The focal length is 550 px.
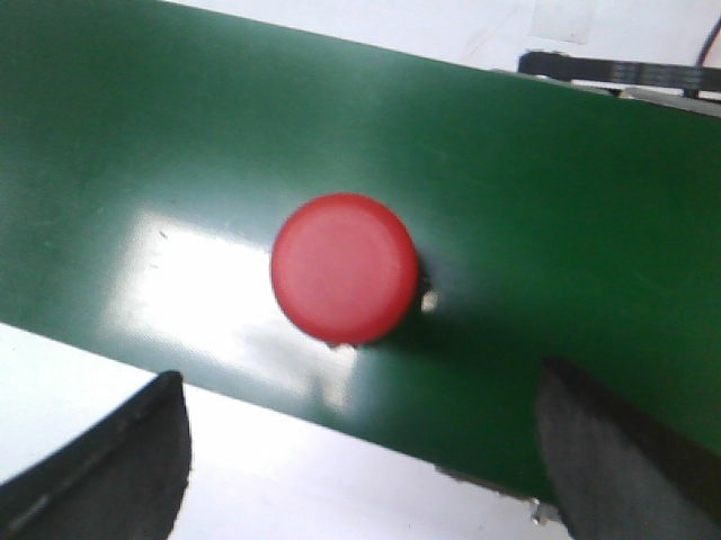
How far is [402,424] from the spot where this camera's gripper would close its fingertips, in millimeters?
94

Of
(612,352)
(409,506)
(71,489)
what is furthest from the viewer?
(409,506)

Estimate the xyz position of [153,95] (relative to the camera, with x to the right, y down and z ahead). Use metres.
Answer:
(-0.084, -0.067, 0.231)

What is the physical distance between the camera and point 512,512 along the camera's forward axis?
0.862 ft

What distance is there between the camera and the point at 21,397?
0.294 metres

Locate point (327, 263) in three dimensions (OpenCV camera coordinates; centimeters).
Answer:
(-0.7, 0.2, 12.8)

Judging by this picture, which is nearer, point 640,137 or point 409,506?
point 640,137

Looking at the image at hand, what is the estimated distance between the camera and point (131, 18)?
0.777 feet

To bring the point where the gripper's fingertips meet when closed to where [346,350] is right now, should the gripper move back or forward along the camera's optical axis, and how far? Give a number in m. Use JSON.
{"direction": "forward", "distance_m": 0.093}

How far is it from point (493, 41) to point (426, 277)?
0.483 feet

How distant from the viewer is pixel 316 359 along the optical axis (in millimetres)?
210

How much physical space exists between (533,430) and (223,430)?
6.13 inches

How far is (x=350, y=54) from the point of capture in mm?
224

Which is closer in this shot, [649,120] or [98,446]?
[98,446]

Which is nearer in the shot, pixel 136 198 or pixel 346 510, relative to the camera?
pixel 136 198

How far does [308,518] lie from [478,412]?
120 mm

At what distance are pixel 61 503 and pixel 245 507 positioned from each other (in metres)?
0.226

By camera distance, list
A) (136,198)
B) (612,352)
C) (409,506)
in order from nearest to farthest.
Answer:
(612,352) → (136,198) → (409,506)

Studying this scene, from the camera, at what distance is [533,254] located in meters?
0.207

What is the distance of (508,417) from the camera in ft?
0.657

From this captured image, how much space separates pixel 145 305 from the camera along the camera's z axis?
0.722 feet

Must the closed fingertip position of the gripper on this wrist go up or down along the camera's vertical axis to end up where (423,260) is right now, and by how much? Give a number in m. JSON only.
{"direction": "up", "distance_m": 0.031}

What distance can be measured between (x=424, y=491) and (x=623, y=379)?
0.380ft

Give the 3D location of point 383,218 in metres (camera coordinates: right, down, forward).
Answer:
(0.006, -0.009, 0.129)

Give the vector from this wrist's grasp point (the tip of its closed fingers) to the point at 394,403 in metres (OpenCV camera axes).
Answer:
(0.011, 0.022, 0.089)

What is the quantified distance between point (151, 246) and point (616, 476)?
188 millimetres

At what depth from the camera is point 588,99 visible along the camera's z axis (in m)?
0.211
